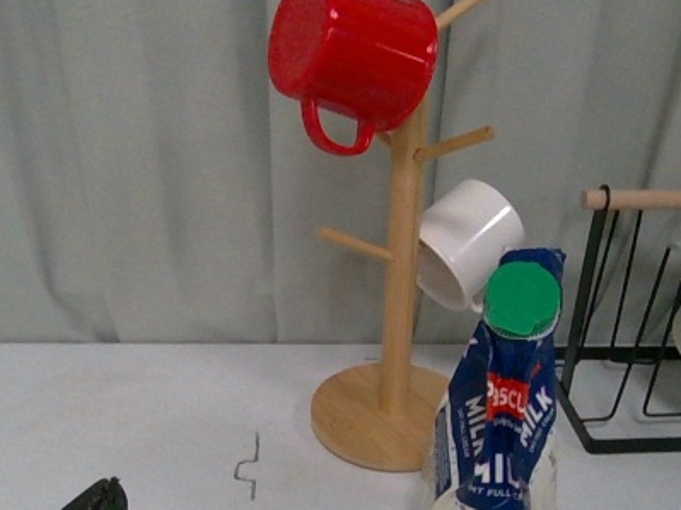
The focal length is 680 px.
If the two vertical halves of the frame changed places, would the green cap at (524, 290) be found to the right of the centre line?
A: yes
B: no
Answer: B
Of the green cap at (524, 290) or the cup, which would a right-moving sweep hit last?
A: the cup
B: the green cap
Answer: B
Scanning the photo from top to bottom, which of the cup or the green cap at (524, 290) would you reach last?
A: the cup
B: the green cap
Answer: B
